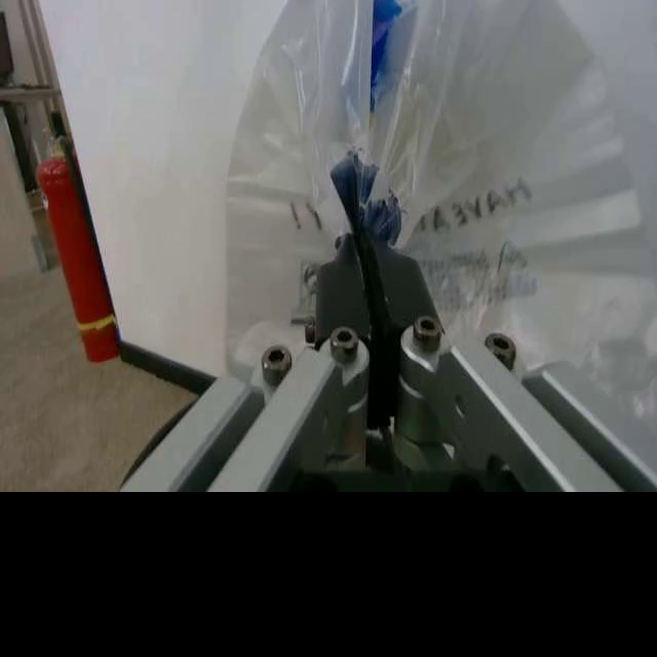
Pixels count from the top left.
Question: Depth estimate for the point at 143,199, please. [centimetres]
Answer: 72.0 centimeters

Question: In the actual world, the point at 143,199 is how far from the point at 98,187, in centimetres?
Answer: 16.7 centimeters

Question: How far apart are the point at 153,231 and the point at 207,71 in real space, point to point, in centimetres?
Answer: 31.5 centimeters

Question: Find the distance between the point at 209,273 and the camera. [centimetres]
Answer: 67.6 centimeters

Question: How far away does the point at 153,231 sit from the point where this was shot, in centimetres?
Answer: 72.9 centimeters

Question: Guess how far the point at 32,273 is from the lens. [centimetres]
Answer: 155.9 centimeters

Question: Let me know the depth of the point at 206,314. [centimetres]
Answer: 71.0 centimeters

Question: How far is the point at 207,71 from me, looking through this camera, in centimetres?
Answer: 56.0 centimeters

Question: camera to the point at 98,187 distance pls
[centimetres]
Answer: 79.0 centimeters

